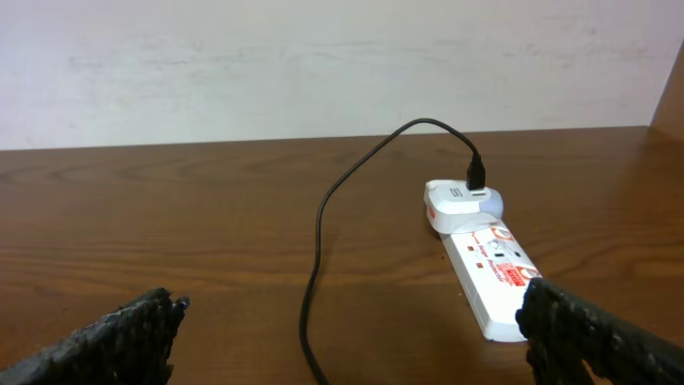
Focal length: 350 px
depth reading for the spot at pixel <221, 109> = 59.1 centimetres
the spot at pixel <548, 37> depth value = 54.3 centimetres
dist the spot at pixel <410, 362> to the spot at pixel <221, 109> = 49.7 centimetres
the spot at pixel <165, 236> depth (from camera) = 39.7 centimetres
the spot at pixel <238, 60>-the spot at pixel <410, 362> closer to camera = the spot at pixel <410, 362>
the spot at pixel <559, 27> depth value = 53.5 centimetres
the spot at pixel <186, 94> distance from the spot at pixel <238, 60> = 10.9 centimetres
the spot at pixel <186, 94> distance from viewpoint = 57.7 centimetres
